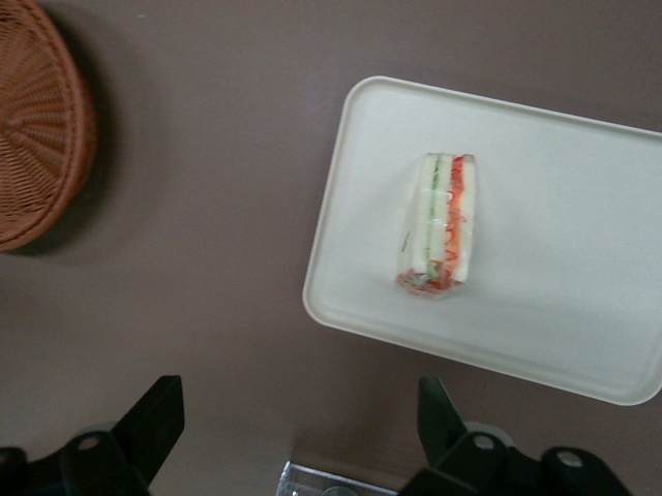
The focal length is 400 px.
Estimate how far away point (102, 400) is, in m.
0.522
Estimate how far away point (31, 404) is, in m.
0.542
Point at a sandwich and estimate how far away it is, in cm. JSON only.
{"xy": [444, 223], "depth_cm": 34.2}
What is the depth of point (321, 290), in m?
0.446
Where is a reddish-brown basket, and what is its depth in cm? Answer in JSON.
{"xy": [31, 135], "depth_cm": 45.5}
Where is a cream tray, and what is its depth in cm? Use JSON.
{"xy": [579, 290], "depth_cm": 40.4}
